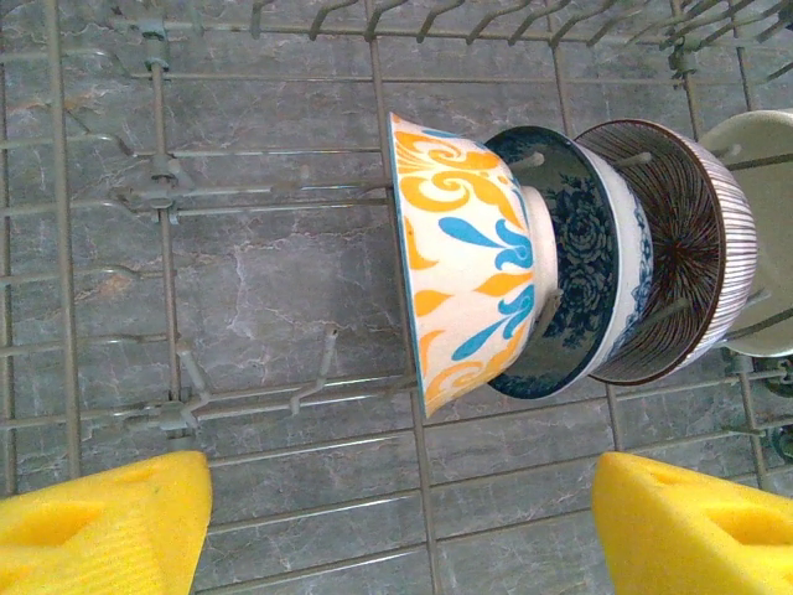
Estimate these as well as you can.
If the wrist turned the camera toward the dark floral bowl near (604,244), would it be turning left or right? right
To set a cup down as far from the dish rack near (182,21) as possible, which side of the image should it go on, right or left? right
Stitching this image onto the right end of a panorama, would the dark floral bowl near (604,244) sit nearer the stitch line than the far edge? no
If you ran np.fliplr on the photo, which side would the brown-patterned bowl near (692,198) appear on, right or left? left
